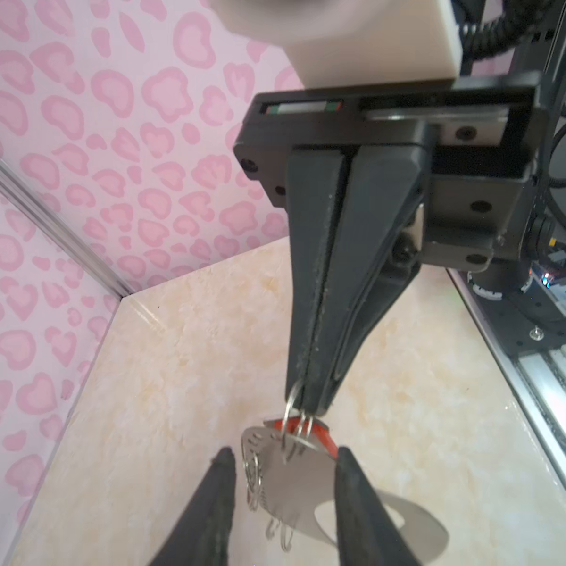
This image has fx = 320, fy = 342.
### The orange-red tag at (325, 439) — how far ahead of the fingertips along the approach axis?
1.1 cm in the pointing direction.

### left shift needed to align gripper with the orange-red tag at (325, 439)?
no

